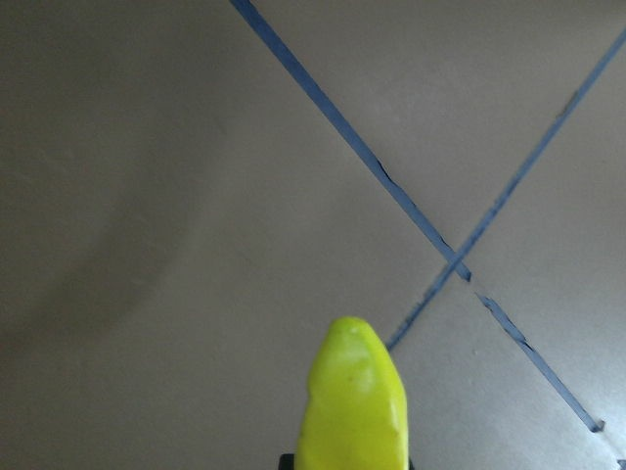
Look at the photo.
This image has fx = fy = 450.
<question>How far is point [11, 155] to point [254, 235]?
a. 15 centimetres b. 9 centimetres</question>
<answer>a</answer>
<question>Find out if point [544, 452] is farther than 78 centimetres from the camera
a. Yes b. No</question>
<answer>b</answer>
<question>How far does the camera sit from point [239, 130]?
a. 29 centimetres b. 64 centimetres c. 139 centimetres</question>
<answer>a</answer>
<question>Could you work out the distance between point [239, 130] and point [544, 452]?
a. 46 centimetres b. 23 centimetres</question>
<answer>a</answer>
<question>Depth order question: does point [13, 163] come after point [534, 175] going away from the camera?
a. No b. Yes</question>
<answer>a</answer>
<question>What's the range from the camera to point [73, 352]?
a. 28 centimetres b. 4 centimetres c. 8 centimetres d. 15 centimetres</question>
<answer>a</answer>
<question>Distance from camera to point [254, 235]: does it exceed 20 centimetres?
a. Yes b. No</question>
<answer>a</answer>
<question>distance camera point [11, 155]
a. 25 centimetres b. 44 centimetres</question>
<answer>a</answer>
